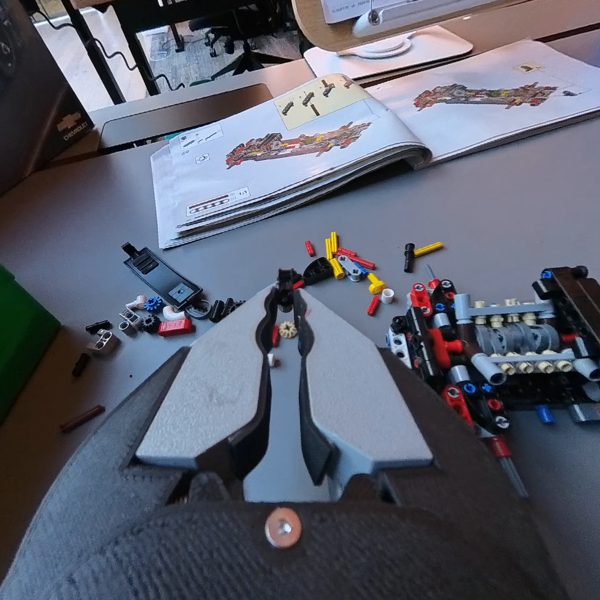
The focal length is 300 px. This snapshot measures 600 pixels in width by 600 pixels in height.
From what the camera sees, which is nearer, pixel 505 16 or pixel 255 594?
pixel 255 594

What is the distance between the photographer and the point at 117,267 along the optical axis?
26.2 cm

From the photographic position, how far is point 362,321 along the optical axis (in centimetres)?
20.5

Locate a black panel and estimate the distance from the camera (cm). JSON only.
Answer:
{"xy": [161, 277], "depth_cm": 24.5}

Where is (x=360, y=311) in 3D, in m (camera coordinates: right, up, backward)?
(0.041, -0.009, -0.209)

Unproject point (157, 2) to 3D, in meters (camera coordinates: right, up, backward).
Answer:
(-0.586, 1.208, -1.275)

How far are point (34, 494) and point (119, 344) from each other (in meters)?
0.10

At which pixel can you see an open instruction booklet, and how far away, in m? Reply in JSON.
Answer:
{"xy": [277, 163], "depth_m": 0.320}

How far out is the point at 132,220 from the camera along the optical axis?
0.998 feet

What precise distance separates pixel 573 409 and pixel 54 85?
0.62m

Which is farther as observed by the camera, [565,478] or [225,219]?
[225,219]

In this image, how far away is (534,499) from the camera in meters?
0.14

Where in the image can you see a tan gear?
(287, 329)

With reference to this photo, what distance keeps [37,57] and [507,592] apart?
0.60 meters

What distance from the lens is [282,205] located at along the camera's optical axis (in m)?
0.28

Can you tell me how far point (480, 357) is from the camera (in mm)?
144

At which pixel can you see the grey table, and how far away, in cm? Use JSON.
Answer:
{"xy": [451, 209], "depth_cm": 26.4}

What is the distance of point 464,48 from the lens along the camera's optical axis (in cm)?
47.1

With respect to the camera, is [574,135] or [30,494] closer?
[30,494]

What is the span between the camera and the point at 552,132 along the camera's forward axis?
12.51 inches

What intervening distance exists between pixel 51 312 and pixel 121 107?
426mm
